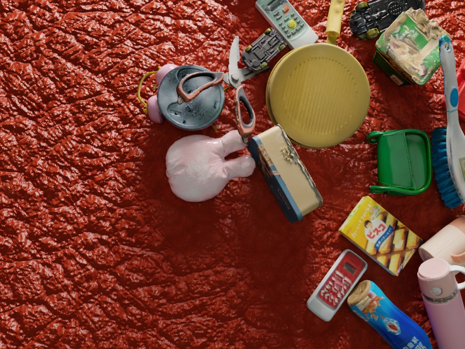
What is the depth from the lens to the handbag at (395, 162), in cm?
85.5
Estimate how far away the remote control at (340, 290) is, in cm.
83.4
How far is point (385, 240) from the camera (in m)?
0.83
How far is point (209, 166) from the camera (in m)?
0.77
